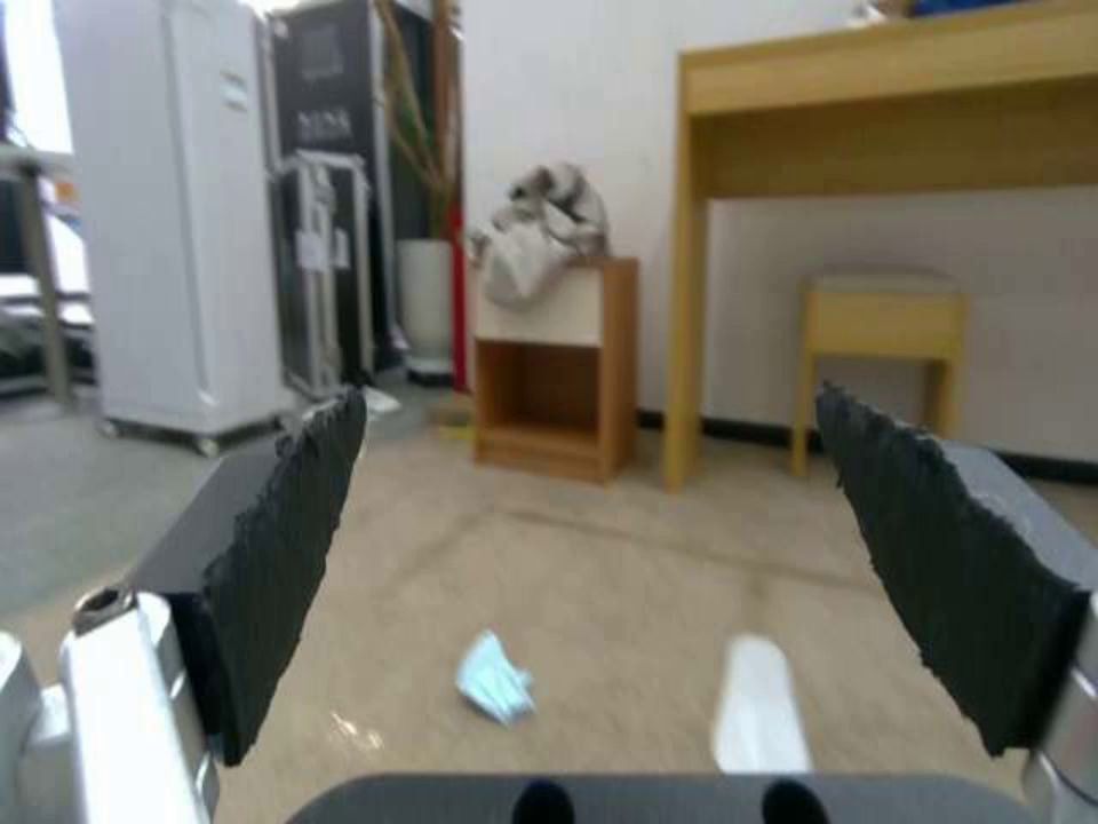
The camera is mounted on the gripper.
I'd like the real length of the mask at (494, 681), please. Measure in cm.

11.7 centimetres.

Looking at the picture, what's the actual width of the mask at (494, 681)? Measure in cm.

7.8 centimetres.

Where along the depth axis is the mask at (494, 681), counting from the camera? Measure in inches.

29.6 inches.

